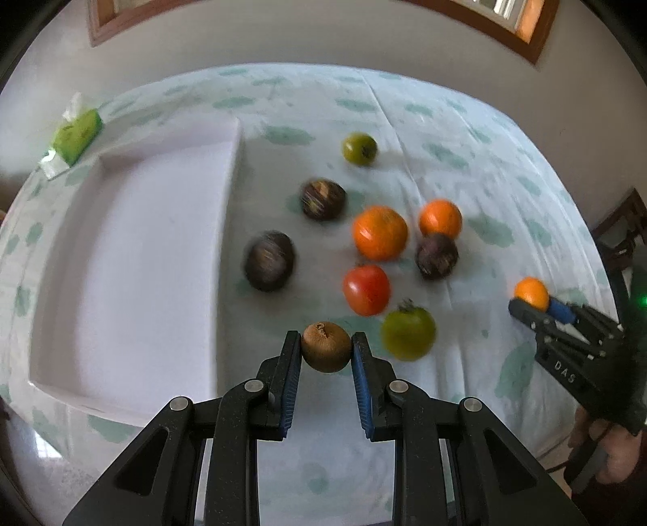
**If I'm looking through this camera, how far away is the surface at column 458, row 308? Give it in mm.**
182 mm.

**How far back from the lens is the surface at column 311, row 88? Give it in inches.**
13.2 in.

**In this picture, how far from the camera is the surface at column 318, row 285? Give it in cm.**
18.0 cm.

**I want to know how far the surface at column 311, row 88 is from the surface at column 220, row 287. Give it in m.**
0.367 m.

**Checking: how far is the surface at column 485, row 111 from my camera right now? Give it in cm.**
42.9 cm.

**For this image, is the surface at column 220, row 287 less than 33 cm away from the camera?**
Yes.

